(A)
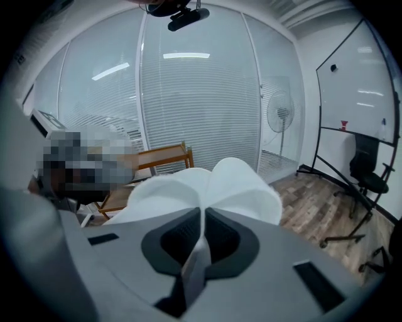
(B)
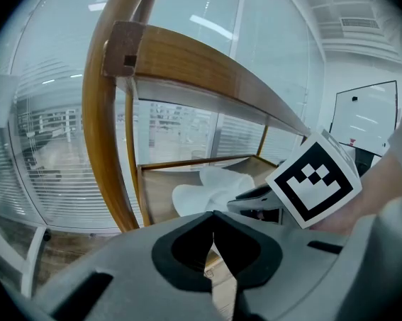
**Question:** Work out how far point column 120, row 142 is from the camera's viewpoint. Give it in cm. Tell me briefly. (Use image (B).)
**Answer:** About 38.9 cm from the camera.

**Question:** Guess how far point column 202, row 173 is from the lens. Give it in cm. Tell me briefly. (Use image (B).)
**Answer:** Around 31.0 cm.

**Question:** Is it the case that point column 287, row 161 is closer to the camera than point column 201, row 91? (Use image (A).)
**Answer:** Nope.

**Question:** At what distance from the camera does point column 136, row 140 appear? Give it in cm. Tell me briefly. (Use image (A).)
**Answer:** 67.3 cm or so.

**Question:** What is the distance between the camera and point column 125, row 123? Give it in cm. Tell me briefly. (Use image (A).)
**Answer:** Looks like 60.7 cm.

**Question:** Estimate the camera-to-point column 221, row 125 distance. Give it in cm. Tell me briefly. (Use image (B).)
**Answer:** Point column 221, row 125 sits about 52.1 cm away.

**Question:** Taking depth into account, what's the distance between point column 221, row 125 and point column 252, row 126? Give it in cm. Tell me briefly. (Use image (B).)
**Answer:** My estimate is 24.7 cm.

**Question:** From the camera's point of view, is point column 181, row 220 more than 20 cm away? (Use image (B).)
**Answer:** Nope.

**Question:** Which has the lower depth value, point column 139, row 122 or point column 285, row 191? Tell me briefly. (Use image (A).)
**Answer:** Point column 139, row 122 is nearer the lens.

